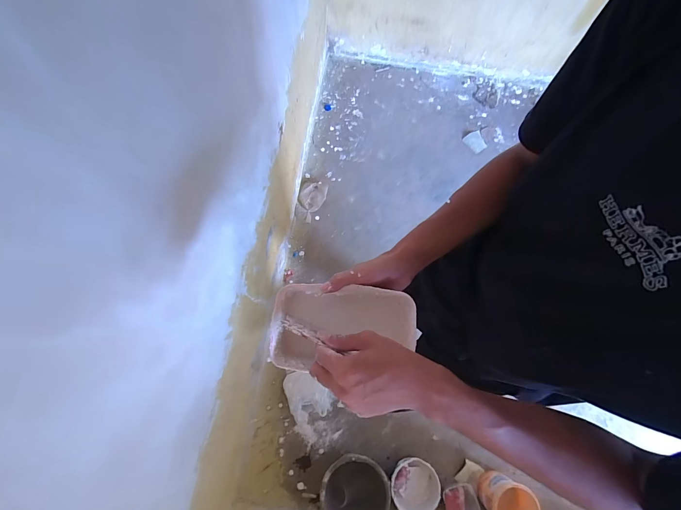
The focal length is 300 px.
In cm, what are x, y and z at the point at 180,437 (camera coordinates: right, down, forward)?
(-36.9, 42.1, 70.1)

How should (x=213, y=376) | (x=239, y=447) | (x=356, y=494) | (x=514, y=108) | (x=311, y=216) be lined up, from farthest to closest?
(x=514, y=108) → (x=311, y=216) → (x=239, y=447) → (x=356, y=494) → (x=213, y=376)

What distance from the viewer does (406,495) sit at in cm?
115.3

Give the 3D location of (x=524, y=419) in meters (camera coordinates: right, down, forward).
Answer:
(0.186, 0.165, 0.305)

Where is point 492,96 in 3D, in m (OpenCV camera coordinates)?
(0.907, -0.946, 1.803)

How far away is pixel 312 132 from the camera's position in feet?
5.481

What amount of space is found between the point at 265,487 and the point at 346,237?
1112mm

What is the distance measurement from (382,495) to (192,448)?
0.746 metres

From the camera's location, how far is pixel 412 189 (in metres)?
1.605

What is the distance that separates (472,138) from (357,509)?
5.907 ft

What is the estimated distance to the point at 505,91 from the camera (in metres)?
1.820

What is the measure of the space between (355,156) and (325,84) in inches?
20.26

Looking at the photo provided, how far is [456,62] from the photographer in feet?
5.822

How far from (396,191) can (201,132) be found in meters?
0.994

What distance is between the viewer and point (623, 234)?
0.742 feet

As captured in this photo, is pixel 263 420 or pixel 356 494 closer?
pixel 356 494

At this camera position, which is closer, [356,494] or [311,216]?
[356,494]

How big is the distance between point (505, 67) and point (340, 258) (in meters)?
1.497

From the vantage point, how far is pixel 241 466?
117.6 centimetres

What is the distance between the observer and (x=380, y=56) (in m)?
1.795

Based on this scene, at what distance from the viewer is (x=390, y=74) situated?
1.799 m

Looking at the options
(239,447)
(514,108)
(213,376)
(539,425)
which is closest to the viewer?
(539,425)
